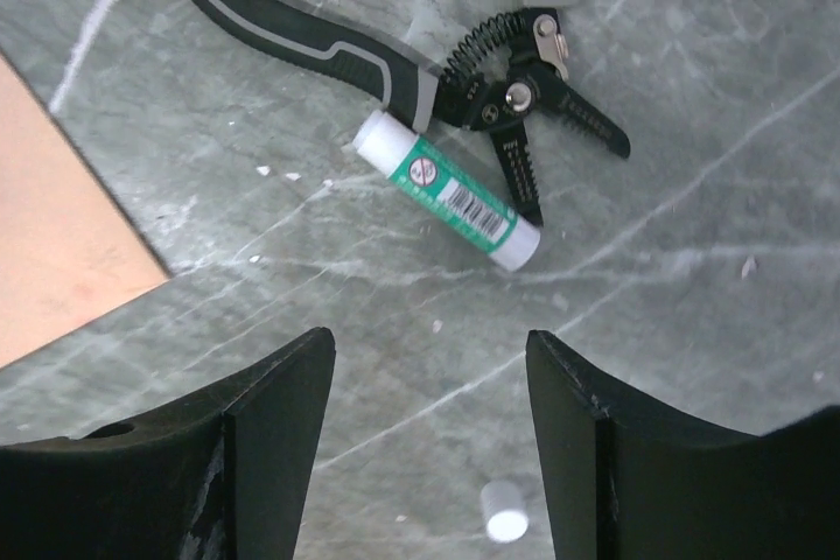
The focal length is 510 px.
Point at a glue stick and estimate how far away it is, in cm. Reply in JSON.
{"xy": [397, 151], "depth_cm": 17.4}
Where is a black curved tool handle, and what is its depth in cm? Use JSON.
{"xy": [293, 35], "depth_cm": 16.6}
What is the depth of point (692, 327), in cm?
23.2
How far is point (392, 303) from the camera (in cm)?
21.4
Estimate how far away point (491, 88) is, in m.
0.179
